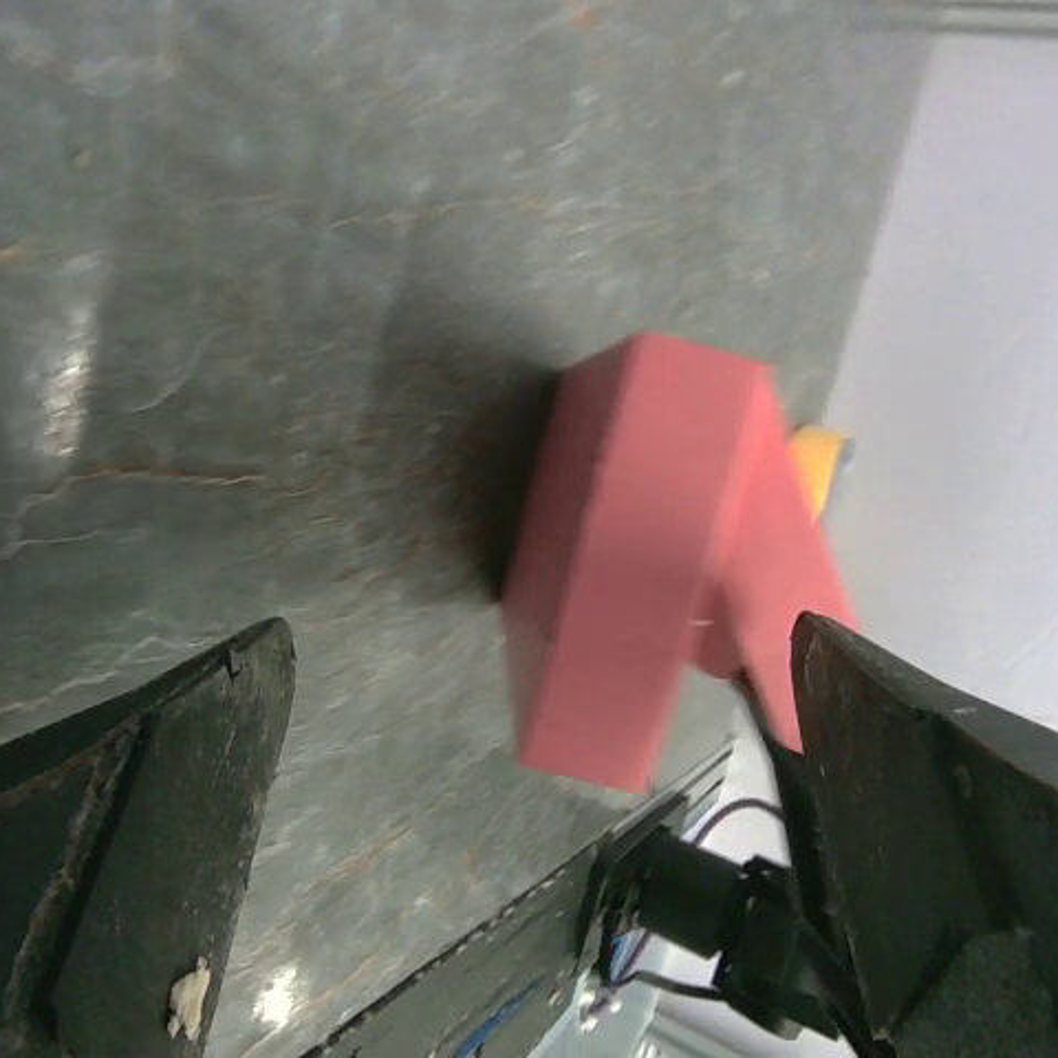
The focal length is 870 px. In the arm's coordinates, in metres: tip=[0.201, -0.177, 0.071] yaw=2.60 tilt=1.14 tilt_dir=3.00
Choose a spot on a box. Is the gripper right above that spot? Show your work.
Box: pixel (638, 552)
Spot straight below the gripper: (263, 562)
Error right in the image ≈ 0.017 m
Error up in the image ≈ 0.013 m
Image right, in the arm's axes = (cos(yaw), sin(yaw)) = (cos(2.60), sin(2.60)) = (-0.857, 0.516)
Image up, in the arm's axes = (-sin(yaw), cos(yaw)) = (-0.516, -0.857)
Move = error right · image right + error up · image up = 0.017 · (-0.857, 0.516) + 0.013 · (-0.516, -0.857) = (-0.021, -0.002) m
Goal = tip + move = (0.201, -0.177) + (-0.021, -0.002) = (0.180, -0.179) m
Length of the move = √((-0.021)² + (-0.002)²) = 0.021 m
Lined up (within 0.02 m)? 0.021 ≥ 0.02, so no
